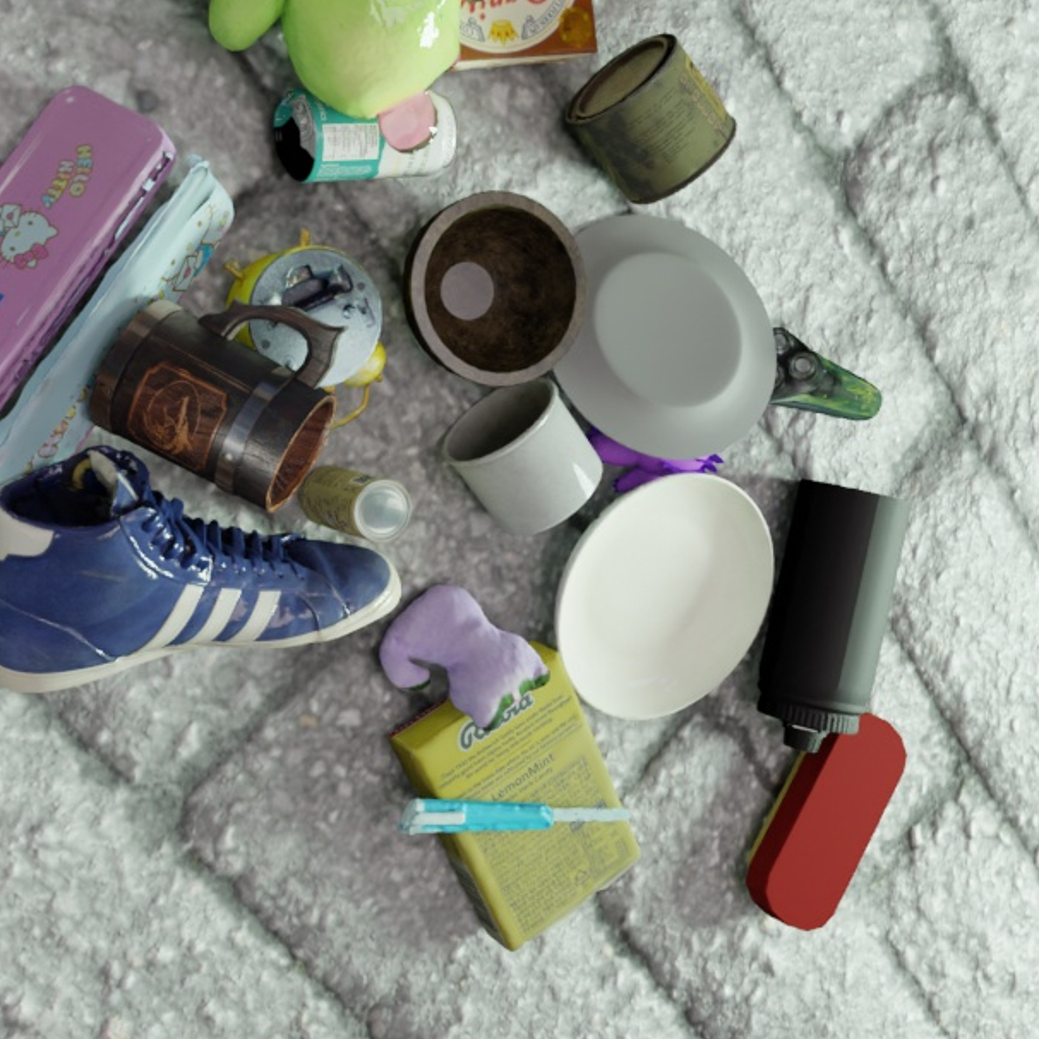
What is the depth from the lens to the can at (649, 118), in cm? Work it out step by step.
Opposite edges: (603, 65), (691, 183)
Actual size parallel to the image plane ≈ 9.8 cm
Size in the image = √((691 - 603)² + (183 - 65)²) = 147 px
Focal length ≈ 1570 px
Depth = focal length × actual size / size in the image = 1570 × 9.8 / 147 = 104.7 cm
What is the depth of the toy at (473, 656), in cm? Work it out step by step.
Opposite edges: (402, 611), (509, 701)
Actual size parallel to the image plane ≈ 8.9 cm
Size in the image = √((509 - 402)² + (701 - 611)²) = 140 px
Depth = focal length × actual size / size in the image = 1570 × 8.9 / 140 = 99.8 cm
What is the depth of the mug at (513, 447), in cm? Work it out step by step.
Opposite edges: (485, 396), (565, 521)
Actual size parallel to the image plane ≈ 9.7 cm
Size in the image = √((565 - 485)² + (521 - 396)²) = 148 px
Depth = focal length × actual size / size in the image = 1570 × 9.7 / 148 = 102.9 cm
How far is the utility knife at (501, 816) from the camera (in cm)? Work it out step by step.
Opposite edges: (403, 816), (628, 816)
Actual size parallel to the image plane ≈ 14.6 cm
Size in the image = 628 - 403 = 225 px
Depth = focal length × actual size / size in the image = 1570 × 14.6 / 225 = 101.9 cm
